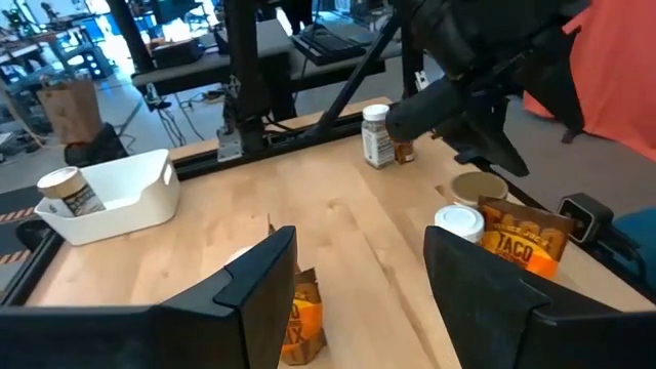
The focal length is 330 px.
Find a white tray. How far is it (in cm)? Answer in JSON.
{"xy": [133, 182], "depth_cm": 63.0}
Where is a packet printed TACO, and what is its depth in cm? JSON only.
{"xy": [527, 232], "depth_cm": 29.9}
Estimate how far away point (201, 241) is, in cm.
51.9
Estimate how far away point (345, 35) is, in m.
1.138
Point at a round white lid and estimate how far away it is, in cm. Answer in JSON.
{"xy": [458, 218], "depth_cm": 31.7}
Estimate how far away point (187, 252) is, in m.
0.504
